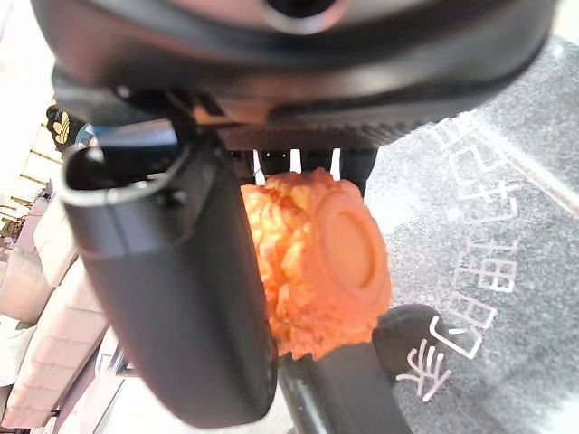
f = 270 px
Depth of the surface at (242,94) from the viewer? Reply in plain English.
The surface at (242,94) sits about 0.047 metres away.

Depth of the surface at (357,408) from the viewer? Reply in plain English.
The surface at (357,408) sits about 0.129 metres away.

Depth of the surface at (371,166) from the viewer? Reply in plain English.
The surface at (371,166) sits about 0.123 metres away.

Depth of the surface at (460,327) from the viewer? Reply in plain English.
The surface at (460,327) sits about 0.181 metres away.

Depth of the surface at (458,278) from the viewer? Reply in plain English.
The surface at (458,278) sits about 0.189 metres away.

